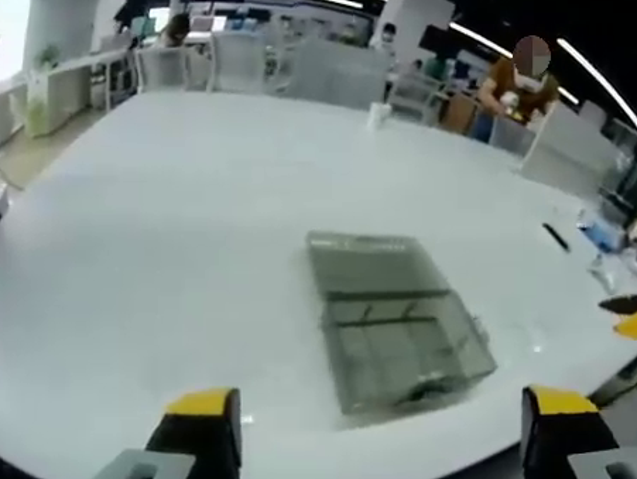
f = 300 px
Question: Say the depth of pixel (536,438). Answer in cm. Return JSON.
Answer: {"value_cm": 5.8}

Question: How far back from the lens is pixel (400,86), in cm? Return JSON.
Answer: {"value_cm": 269.7}

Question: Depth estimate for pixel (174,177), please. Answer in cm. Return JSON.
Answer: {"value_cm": 50.8}

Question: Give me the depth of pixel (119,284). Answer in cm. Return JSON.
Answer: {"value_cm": 30.9}

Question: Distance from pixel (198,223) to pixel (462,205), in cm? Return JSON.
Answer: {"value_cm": 55.2}

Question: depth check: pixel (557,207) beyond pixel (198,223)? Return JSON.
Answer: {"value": true}

